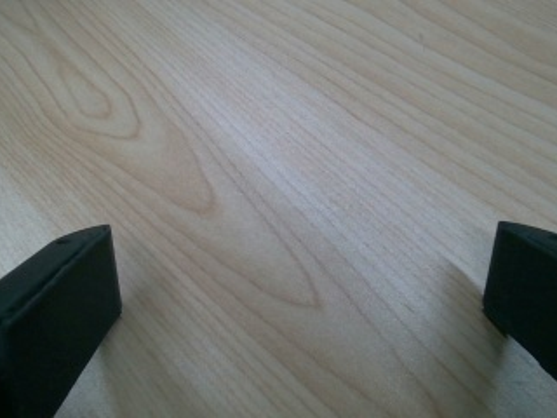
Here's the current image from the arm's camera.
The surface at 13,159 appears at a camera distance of 11.5 cm.
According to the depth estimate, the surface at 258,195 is 11.2 cm from the camera.
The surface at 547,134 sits 12.6 cm from the camera.
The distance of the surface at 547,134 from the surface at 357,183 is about 6.8 cm.
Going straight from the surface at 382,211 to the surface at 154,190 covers 6.7 cm.
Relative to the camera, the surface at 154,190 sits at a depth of 11.1 cm.
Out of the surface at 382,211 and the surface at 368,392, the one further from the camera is the surface at 382,211.
